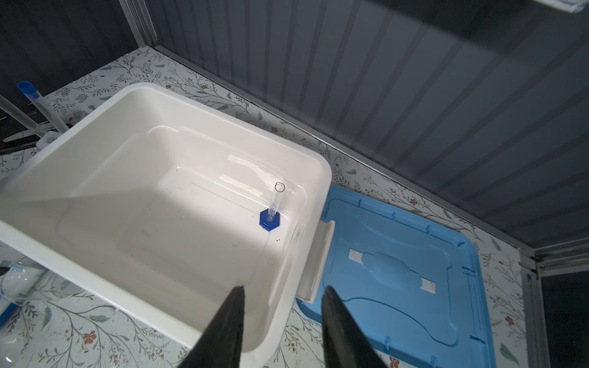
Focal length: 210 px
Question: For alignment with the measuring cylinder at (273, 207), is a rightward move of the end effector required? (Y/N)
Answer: N.

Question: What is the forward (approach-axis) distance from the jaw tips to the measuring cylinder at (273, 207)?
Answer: 25.9 cm.

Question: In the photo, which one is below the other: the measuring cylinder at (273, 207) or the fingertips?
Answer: The fingertips.

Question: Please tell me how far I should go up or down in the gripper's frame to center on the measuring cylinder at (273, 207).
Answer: 12.8 cm down.

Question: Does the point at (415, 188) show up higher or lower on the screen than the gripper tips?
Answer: Higher.

